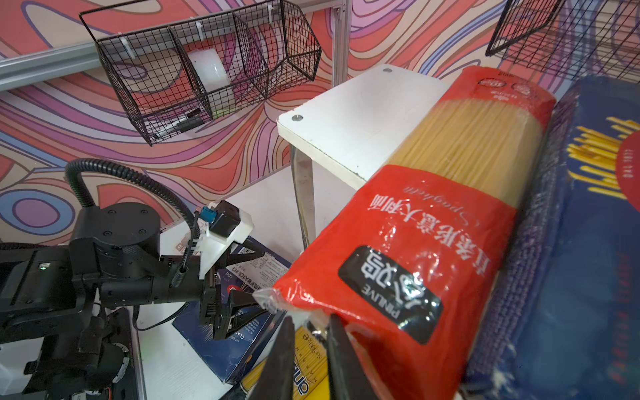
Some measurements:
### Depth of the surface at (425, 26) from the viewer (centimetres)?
Approximately 46.9cm.

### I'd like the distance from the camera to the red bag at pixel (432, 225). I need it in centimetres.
It's roughly 11.5cm from the lens.

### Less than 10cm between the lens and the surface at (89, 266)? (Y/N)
N

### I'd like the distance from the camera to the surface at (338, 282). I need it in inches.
I'd estimate 4.0in.

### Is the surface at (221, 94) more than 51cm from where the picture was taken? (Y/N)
N

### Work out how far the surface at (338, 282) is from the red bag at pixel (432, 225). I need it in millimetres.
Estimated: 57mm.

